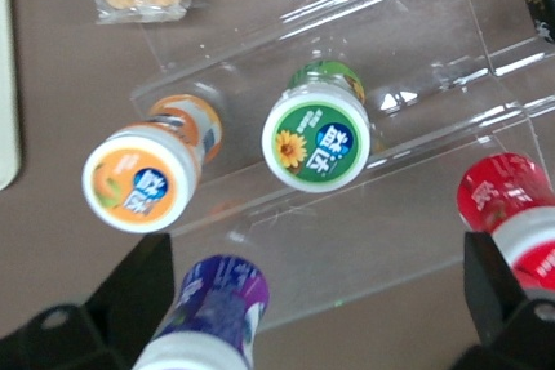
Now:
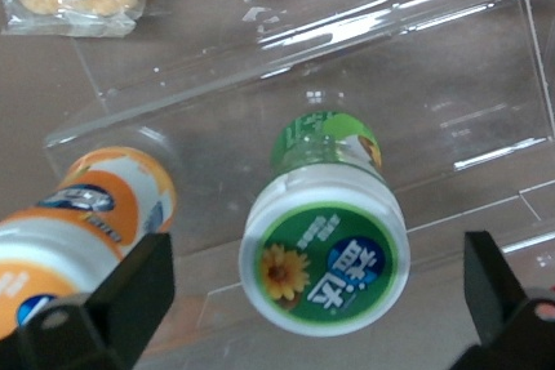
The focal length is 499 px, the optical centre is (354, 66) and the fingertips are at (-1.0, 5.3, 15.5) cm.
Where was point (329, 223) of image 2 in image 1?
[315, 115]
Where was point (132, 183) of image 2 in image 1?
[192, 115]
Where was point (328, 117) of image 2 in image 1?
[323, 64]
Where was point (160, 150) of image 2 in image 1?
[209, 96]
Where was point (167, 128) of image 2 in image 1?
[213, 80]
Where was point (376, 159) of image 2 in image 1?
[358, 90]
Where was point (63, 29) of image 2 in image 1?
[137, 17]
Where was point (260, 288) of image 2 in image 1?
[276, 159]
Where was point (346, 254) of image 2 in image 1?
[328, 135]
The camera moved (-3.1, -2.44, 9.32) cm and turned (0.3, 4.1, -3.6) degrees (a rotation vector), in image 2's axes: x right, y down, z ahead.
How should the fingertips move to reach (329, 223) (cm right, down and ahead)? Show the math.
Same point in image 1: (315, 115)
Lens distortion: small
Without the rotation = (315, 115) rotated by (-0.3, -4.1, 3.6) degrees = (276, 114)
Shift in y = 114 - 223 = -109 px
Pixels from centre = 114 - 66 = 48 px
Depth = (focal length · move down - pixels from centre · move ahead) / shift = (499 · (-2.44) - 48 · 9.32) / (-109) = (-1217.56 - 447.36) / (-109) = -1664.92 / (-109) = 15.3 cm
Right of the camera = (x - centre x) · depth / focal length = (329 - 354) · 15.3 / 499 = -0.8 cm
Down from the camera = (y - centre y) · depth / focal length = (223 - 66) · 15.3 / 499 = 4.8 cm
Offset = (right, down, depth) - fingertips = (-0.8, 4.8, 15.3) - (-1.0, 5.3, 15.5) = (0.2, -0.5, -0.2) cm
Would the fingertips close on that exact spot? yes
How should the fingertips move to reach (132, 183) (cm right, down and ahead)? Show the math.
Same point in image 1: (192, 115)
Lens distortion: small
Without the rotation = (192, 115) rotated by (-0.3, -4.1, 3.6) degrees = (148, 107)
Shift in y = 107 - 183 = -76 px
Pixels from centre = 107 - 66 = 41 px
Depth = (focal length · move down - pixels from centre · move ahead) / shift = (499 · (-2.44) - 41 · 9.32) / (-76) = (-1217.56 - 382.12) / (-76) = -1599.68 / (-76) = 21.0 cm
Right of the camera = (x - centre x) · depth / focal length = (132 - 354) · 21.0 / 499 = -9.3 cm
Down from the camera = (y - centre y) · depth / focal length = (183 - 66) · 21.0 / 499 = 4.9 cm
Offset = (right, down, depth) - fingertips = (-9.3, 4.9, 21.0) - (-1.0, 5.3, 15.5) = (-8.3, -0.4, 5.5) cm
Would the fingertips close on that exact spot? no
